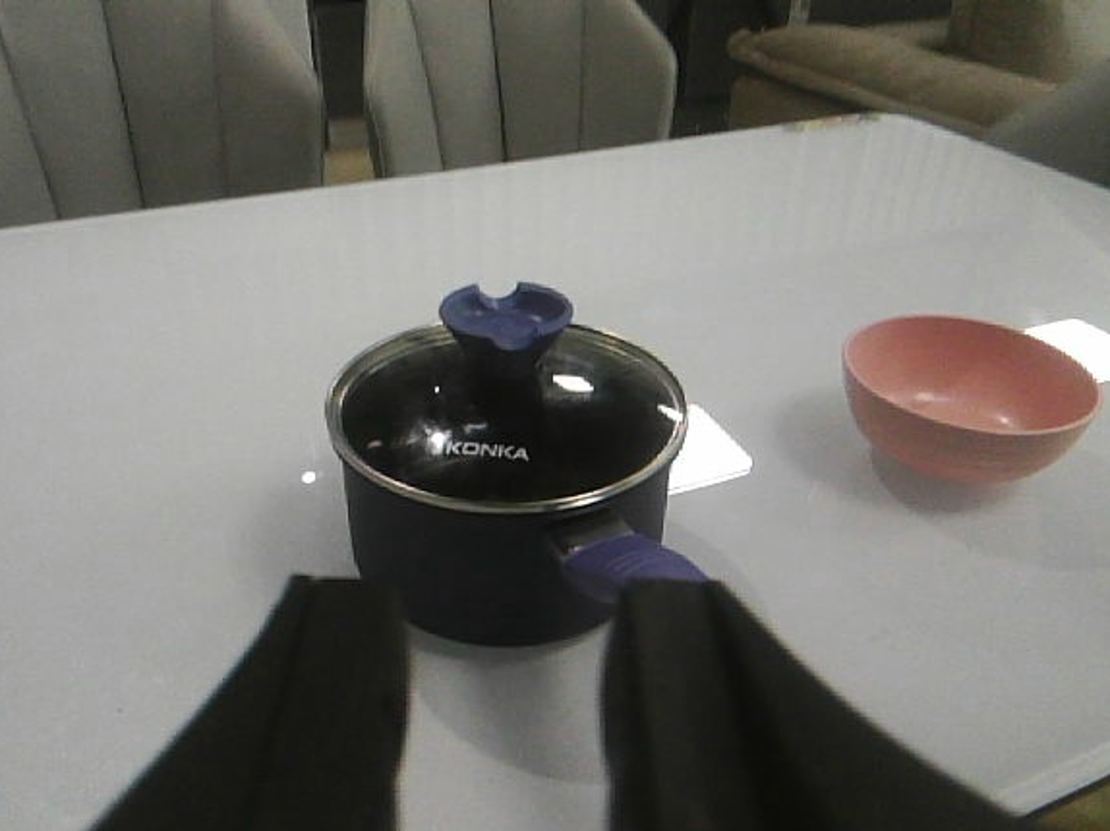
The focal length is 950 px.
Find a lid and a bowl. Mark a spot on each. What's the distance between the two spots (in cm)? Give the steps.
Lid: pixel (507, 406), depth ≈ 41.8 cm
Bowl: pixel (971, 401), depth ≈ 58.5 cm
Gap across the image ≈ 28.5 cm
Depth gap = 58.5 - 41.8 = 16.7 cm
Distance = √(gap across the image² + depth gap²) = √(28.5² + 16.7²) = 33.0 cm
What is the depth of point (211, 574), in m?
0.478
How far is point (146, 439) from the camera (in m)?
0.581
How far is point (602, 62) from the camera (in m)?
1.421
